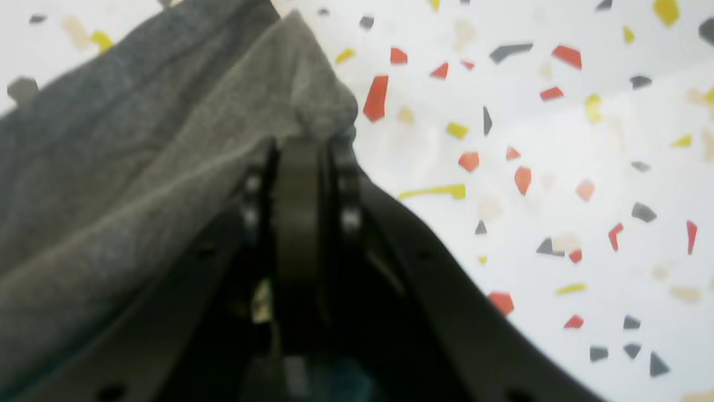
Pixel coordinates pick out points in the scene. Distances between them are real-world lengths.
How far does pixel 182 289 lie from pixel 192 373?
1.4 centimetres

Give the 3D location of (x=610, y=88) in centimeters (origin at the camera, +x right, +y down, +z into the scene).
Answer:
(11.0, -4.9, 23.2)

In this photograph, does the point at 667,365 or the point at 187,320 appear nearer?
the point at 187,320

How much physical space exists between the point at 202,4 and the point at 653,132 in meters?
0.198

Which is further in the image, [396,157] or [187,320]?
[396,157]

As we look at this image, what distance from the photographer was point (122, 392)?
0.057 meters

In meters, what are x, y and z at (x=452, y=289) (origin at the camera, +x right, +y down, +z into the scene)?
(0.014, 0.014, 0.078)

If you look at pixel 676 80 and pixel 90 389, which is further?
pixel 676 80

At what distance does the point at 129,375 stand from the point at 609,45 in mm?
241

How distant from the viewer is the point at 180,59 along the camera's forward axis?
184 millimetres

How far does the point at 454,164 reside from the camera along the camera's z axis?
0.734 feet

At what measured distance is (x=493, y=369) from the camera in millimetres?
63

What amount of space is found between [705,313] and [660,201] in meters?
0.051

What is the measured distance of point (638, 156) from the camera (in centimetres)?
22.9

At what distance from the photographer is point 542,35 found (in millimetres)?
232

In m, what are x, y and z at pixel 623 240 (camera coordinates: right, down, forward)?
(0.114, 0.017, 0.225)

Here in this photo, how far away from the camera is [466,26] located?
231mm

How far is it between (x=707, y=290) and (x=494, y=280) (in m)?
0.091

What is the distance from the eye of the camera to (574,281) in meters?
0.222

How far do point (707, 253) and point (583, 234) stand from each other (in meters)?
0.053

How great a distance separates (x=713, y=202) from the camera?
229 mm
